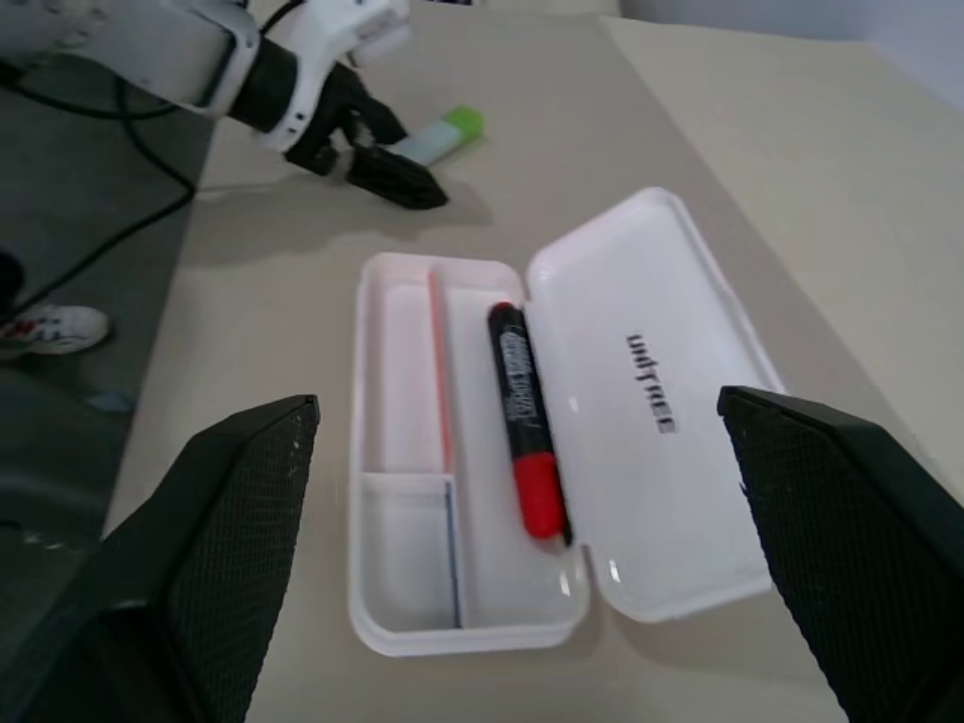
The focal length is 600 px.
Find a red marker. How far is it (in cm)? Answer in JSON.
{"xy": [527, 425], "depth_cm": 25.6}
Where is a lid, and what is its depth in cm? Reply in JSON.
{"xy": [640, 330], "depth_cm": 26.7}
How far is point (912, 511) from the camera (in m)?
0.062
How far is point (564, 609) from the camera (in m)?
0.225
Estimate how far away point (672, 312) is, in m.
0.261
